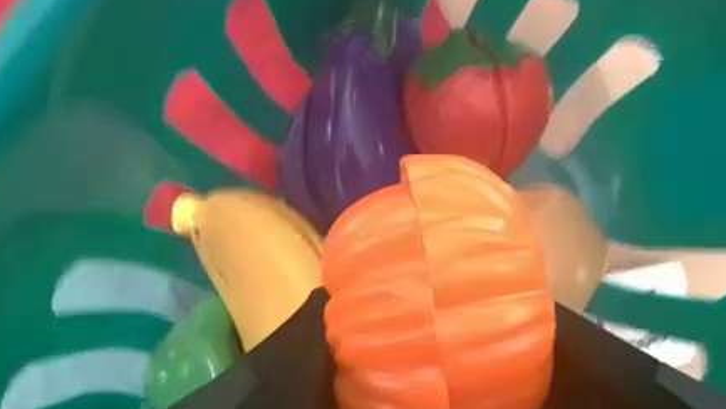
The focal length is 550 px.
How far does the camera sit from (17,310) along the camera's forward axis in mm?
112

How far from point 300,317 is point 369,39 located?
99mm

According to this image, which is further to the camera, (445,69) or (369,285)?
(445,69)

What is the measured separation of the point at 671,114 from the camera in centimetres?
15.4

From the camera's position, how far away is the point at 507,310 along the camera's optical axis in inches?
3.11

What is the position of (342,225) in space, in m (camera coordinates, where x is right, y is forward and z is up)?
(-0.003, 0.094, -0.004)

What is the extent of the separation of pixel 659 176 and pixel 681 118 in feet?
0.060

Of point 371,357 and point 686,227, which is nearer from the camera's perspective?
point 371,357

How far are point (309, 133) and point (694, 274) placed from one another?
115 millimetres

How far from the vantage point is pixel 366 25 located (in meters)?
0.164

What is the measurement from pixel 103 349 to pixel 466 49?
0.132 metres

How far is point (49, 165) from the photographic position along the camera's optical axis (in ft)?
0.332

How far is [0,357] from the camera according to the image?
112 millimetres

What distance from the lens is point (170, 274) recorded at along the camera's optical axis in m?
0.171

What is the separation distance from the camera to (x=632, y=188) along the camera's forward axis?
168mm

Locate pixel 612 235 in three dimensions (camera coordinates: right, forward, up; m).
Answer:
(0.080, 0.171, -0.010)

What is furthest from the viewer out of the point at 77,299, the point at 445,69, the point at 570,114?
the point at 570,114
